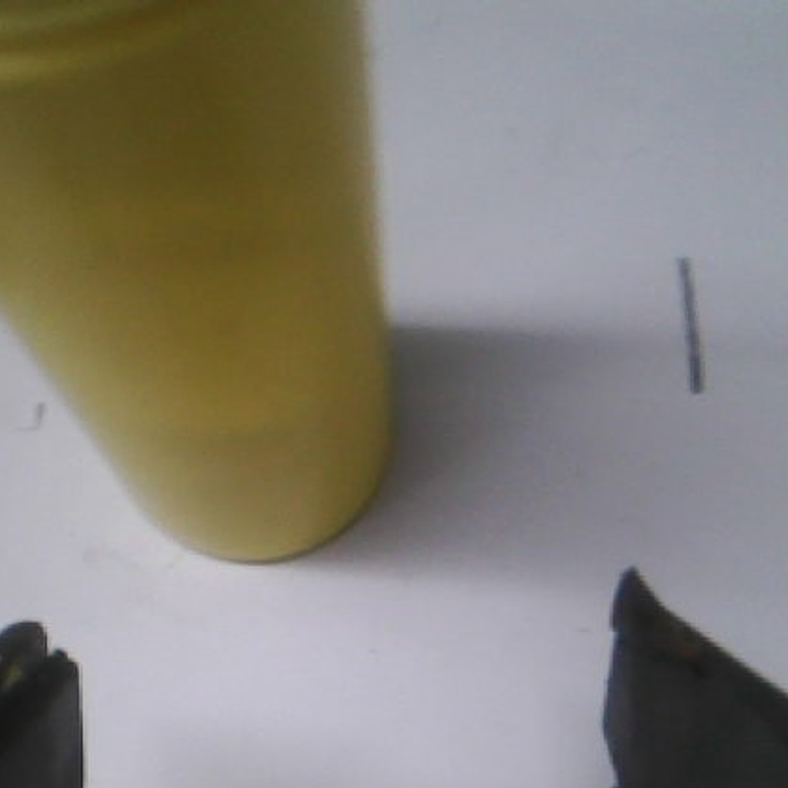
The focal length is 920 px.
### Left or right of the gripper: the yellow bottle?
left

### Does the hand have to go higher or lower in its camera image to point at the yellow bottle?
up

